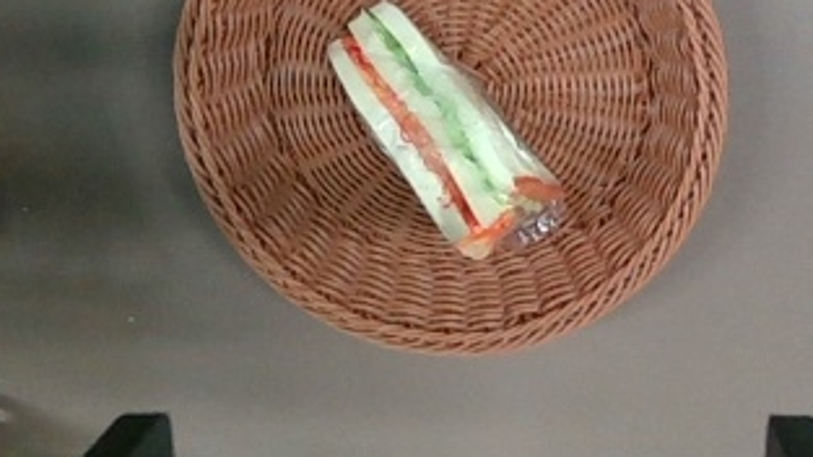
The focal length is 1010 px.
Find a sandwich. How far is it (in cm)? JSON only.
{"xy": [489, 196], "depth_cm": 47.6}
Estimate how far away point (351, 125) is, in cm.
58.1
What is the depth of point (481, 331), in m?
0.572
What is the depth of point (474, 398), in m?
0.641
